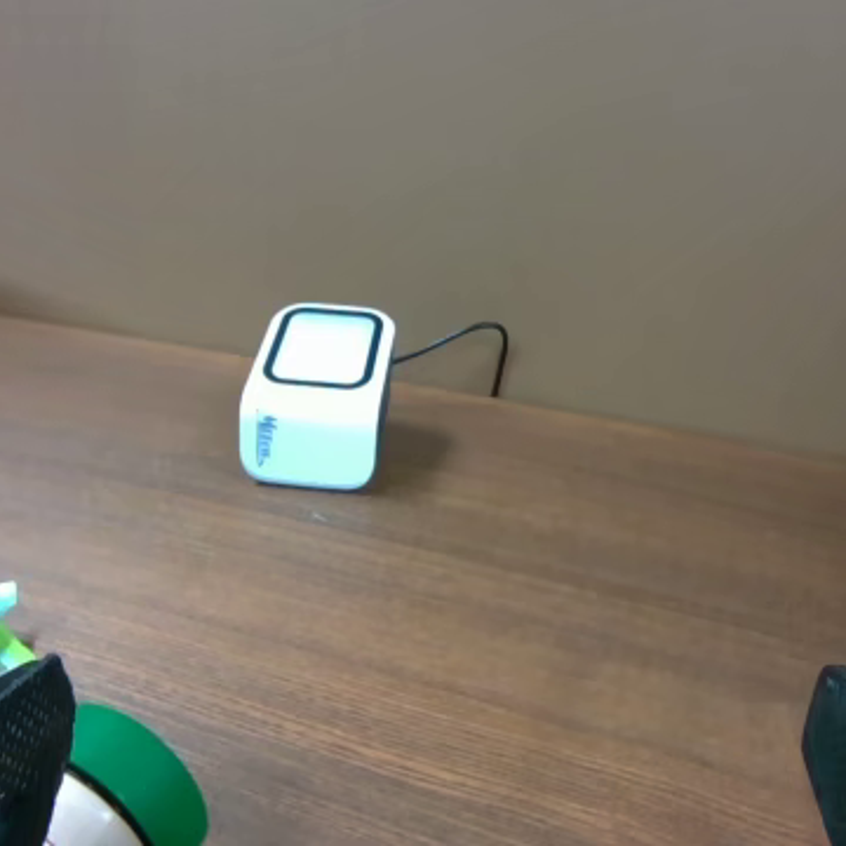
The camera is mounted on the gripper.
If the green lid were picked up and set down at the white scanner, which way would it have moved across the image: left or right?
right

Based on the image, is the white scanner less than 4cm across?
nope

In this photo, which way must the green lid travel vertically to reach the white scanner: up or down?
up

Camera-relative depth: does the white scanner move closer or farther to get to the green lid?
closer

